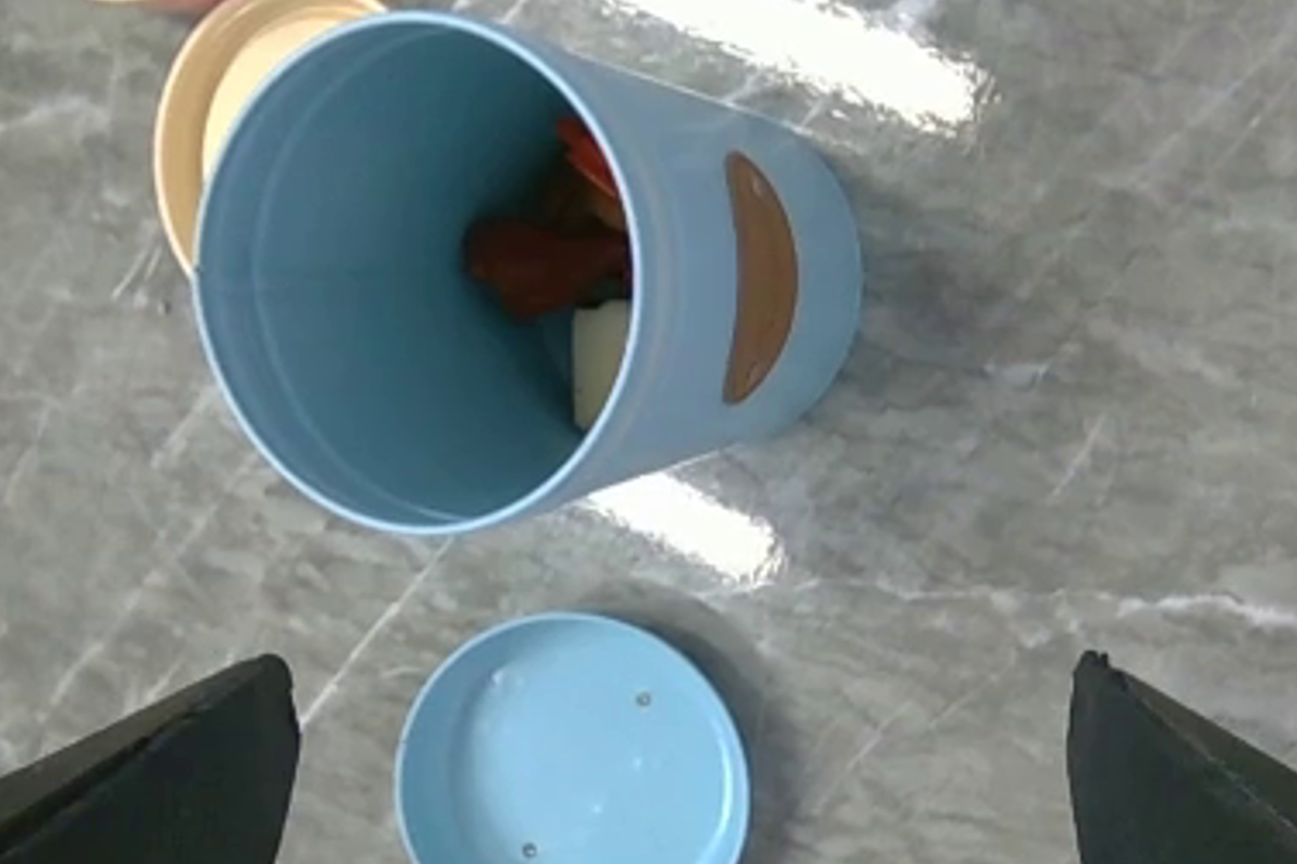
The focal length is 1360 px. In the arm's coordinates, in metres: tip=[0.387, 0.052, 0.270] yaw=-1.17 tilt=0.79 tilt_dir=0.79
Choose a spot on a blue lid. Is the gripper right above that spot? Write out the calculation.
Blue lid: pixel (569, 755)
Spot straight below the gripper: (1031, 451)
Gap right in the image ≈ -0.143 m
Gap up in the image ≈ -0.104 m
Image right, in the arm's axes = (cos(yaw), sin(yaw)) = (cos(-1.17), sin(-1.17)) = (0.390, -0.921)
Image up, in the arm's axes = (-sin(yaw), cos(yaw)) = (0.921, 0.390)
Move = gap right * image right + gap up * image up = -0.143 * (0.390, -0.921) + (-0.104) * (0.921, 0.390) = (-0.152, 0.091) m
Target = tip + move = (0.387, 0.052) + (-0.152, 0.091) = (0.235, 0.143) m
Distance to move = sqrt((-0.152)^2 + 0.091^2) = 0.177 m
Lined up (within 0.02 m)? 0.177 >= 0.02, so no
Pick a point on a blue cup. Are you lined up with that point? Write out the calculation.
Blue cup: pixel (376, 373)
Spot straight below the gripper: (1031, 451)
Gap right in the image ≈ -0.146 m
Gap up in the image ≈ 0.025 m
Image right, in the arm's axes = (cos(yaw), sin(yaw)) = (cos(-1.17), sin(-1.17)) = (0.390, -0.921)
Image up, in the arm's axes = (-sin(yaw), cos(yaw)) = (0.921, 0.390)
Move = gap right * image right + gap up * image up = -0.146 * (0.390, -0.921) + 0.025 * (0.921, 0.390) = (-0.034, 0.144) m
Target = tip + move = (0.387, 0.052) + (-0.034, 0.144) = (0.353, 0.196) m
Distance to move = sqrt((-0.034)^2 + 0.144^2) = 0.148 m
Lined up (within 0.02 m)? 0.148 >= 0.02, so no
